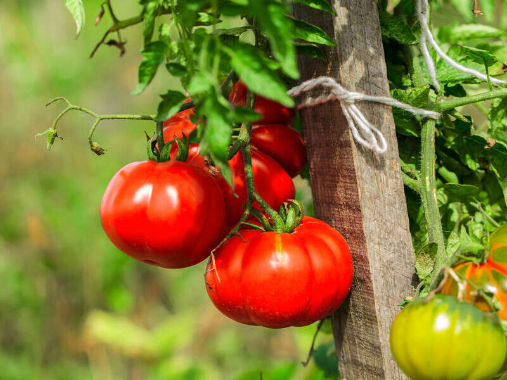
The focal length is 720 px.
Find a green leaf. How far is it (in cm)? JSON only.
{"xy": [257, 73], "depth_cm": 34.5}
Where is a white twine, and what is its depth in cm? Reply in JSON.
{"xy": [353, 112], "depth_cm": 44.4}
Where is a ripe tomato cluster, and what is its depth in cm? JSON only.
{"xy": [212, 209], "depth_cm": 41.7}
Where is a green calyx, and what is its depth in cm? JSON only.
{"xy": [286, 216], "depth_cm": 44.0}
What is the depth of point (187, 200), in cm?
40.9
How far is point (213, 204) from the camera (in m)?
0.417
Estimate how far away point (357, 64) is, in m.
0.446
